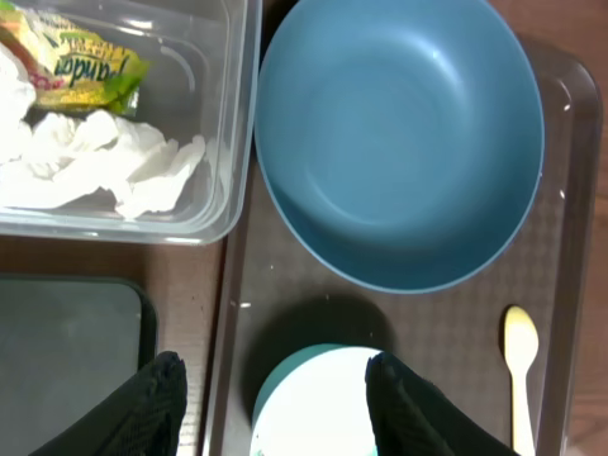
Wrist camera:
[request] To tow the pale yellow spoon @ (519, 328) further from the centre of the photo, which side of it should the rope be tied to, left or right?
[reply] right
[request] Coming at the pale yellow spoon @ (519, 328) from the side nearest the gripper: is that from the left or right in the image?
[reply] left
